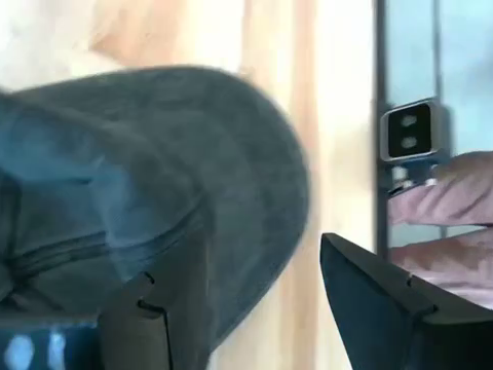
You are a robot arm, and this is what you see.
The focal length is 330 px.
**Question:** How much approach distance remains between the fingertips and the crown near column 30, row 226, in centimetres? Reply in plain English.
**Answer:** For the fingertips to be even with the crown near column 30, row 226, the arm must advance 3.4 centimeters.

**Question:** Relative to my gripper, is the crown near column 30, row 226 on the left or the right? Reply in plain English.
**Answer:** The side of the gripper that the crown near column 30, row 226 is on is the left.

